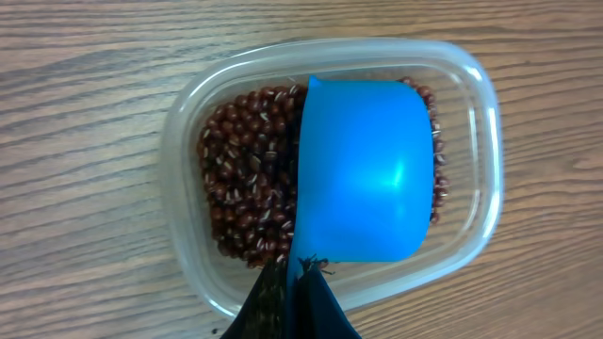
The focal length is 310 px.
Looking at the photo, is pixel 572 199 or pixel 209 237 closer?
pixel 209 237

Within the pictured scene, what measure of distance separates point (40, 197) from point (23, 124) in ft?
0.13

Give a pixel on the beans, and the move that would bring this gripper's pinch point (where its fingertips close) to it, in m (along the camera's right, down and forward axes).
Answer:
(247,179), offset (-0.025, -0.029, 0.054)

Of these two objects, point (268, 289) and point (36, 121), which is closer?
point (268, 289)

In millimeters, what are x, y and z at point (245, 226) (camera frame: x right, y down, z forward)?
(-26, 29, 150)

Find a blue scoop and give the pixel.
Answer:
(363, 169)

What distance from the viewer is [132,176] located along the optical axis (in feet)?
0.57

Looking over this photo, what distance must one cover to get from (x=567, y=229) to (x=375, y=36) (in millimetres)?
255

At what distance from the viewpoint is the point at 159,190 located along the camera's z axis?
0.590 ft

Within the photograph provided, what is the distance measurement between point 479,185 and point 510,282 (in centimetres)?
9.8

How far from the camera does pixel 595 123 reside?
27.7 cm

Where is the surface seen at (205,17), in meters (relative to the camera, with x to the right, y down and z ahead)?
(-0.055, -0.089, 0.179)

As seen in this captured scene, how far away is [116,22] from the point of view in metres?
0.17

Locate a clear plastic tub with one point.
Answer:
(180, 141)

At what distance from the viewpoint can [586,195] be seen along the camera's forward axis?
282 mm

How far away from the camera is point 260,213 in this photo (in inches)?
5.91

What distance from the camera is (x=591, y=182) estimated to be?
0.926 ft

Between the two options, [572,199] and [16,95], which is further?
[572,199]

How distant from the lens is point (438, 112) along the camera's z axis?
228 millimetres

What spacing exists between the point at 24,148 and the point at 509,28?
0.34 metres
